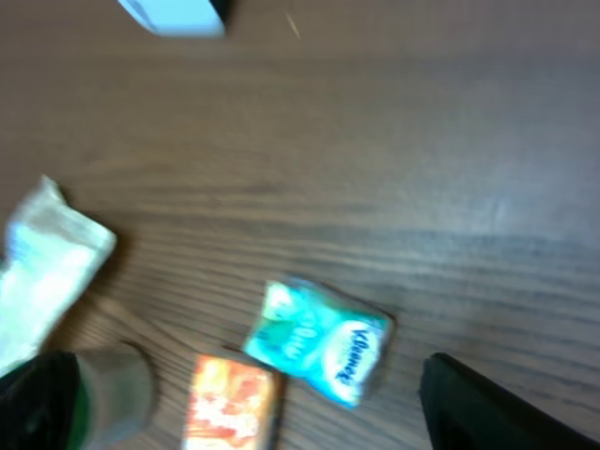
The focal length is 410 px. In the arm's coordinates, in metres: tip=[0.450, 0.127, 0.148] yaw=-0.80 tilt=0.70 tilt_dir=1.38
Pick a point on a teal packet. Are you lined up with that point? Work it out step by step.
Teal packet: at (320, 335)
Where the gripper would land if lowered straight down: (367, 320)
Offset right in the picture ~ -0.025 m
Offset up in the picture ~ -0.008 m
Picture right, in the arm's axes = (cos(yaw), sin(yaw)) = (cos(-0.80), sin(-0.80)) = (0.697, -0.717)
Picture up, in the arm's axes = (-sin(yaw), cos(yaw)) = (0.717, 0.697)
Move = offset right * picture right + offset up * picture up = -0.025 * (0.697, -0.717) + (-0.008) * (0.717, 0.697) = (-0.023, 0.012) m
Target = tip + move = (0.450, 0.127) + (-0.023, 0.012) = (0.427, 0.139) m
Length of the move = sqrt((-0.023)**2 + 0.012**2) = 0.026 m
Lined up (within 0.02 m)? 0.026 >= 0.02, so no
